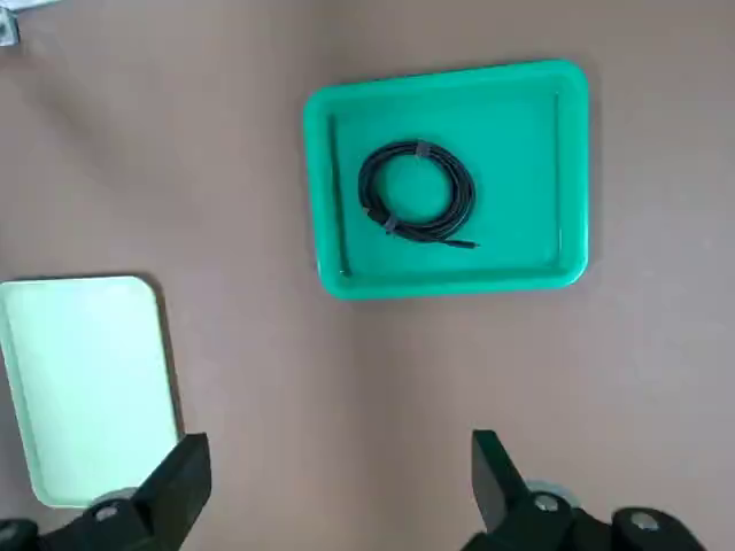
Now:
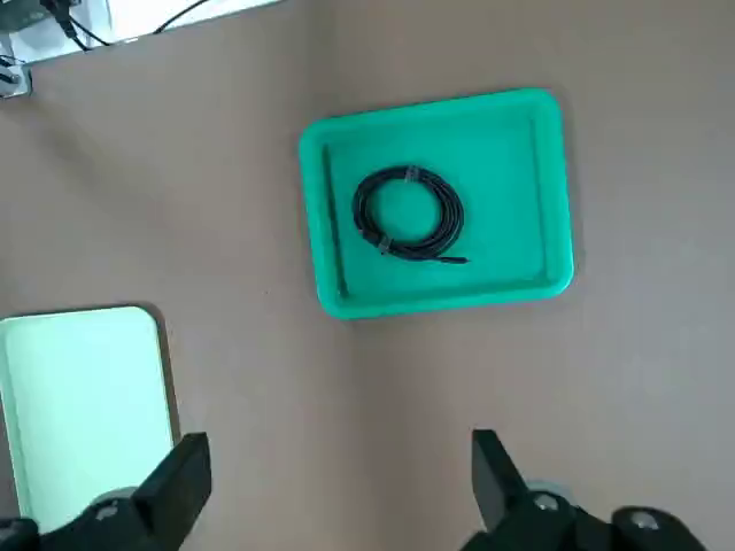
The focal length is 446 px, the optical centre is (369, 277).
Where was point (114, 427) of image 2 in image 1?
[114, 394]
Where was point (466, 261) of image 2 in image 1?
[475, 245]
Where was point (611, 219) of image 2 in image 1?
[633, 208]
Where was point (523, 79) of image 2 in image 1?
[549, 49]
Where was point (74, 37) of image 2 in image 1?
out of view
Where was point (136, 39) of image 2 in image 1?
out of view
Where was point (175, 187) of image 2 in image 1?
[173, 154]
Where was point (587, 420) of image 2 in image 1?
[588, 412]
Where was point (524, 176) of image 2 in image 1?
[543, 157]
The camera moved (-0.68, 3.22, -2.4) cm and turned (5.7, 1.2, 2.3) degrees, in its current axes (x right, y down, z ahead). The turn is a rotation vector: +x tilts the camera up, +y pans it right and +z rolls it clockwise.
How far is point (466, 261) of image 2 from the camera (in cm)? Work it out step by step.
In image 1: (475, 245)
Lens distortion: small
Corrected for the turn = (475, 245) rotated by (-5.7, -1.2, -2.3) degrees = (464, 285)
Shift in y = 285 - 261 = 24 px
Pixels from centre = 285 - 277 = 8 px
Depth = (focal length * move down - pixels from centre * move ahead) / shift = (446 * 3.22 - 8 * (-2.4)) / 24 = (1436.12 - (-19.2)) / 24 = 1455.32 / 24 = 60.6 cm
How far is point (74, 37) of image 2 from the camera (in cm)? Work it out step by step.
In image 1: out of view, so can't triangulate
Depth by eye ≈ 63.0 cm
